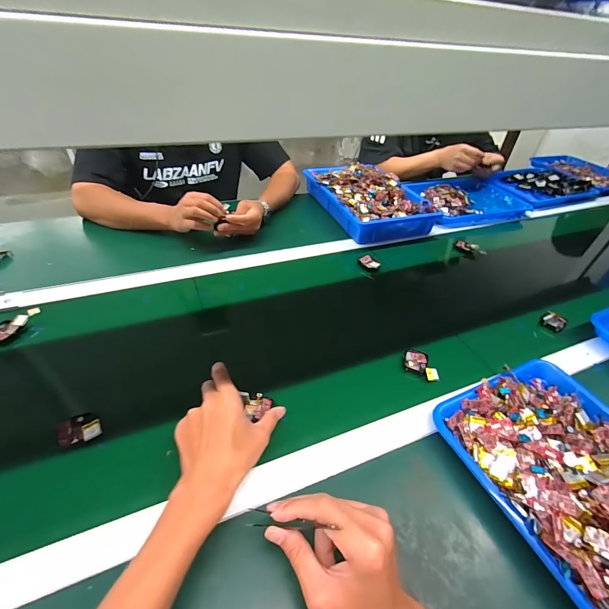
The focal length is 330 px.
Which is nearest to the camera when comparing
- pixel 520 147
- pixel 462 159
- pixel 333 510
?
pixel 333 510

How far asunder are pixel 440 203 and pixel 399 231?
0.25 metres

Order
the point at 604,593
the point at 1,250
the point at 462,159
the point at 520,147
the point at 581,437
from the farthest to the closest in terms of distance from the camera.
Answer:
the point at 520,147
the point at 462,159
the point at 1,250
the point at 581,437
the point at 604,593

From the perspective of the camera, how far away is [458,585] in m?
0.32

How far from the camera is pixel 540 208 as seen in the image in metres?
1.01

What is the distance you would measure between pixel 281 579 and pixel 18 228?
854 millimetres

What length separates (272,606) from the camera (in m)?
0.30

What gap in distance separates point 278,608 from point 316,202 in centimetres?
87.9

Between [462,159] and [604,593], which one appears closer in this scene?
[604,593]

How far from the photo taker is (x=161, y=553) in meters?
0.26

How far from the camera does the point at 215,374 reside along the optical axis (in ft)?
1.32

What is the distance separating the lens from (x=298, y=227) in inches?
34.10

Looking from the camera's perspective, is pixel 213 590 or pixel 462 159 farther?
pixel 462 159

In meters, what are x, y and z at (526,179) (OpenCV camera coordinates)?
(0.796, -0.449, 1.171)

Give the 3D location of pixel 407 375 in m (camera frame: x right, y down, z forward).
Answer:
(0.162, 0.111, 0.510)

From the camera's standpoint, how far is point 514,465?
376 mm

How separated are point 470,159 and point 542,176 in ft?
1.28

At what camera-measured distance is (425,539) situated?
1.146 feet

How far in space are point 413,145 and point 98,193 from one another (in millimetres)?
991

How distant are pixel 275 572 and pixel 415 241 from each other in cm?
74.9

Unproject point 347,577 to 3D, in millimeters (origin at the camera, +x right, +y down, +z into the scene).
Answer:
(33, 209, 248)

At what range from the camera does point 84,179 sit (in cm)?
75.1

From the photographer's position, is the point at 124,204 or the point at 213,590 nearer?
the point at 213,590
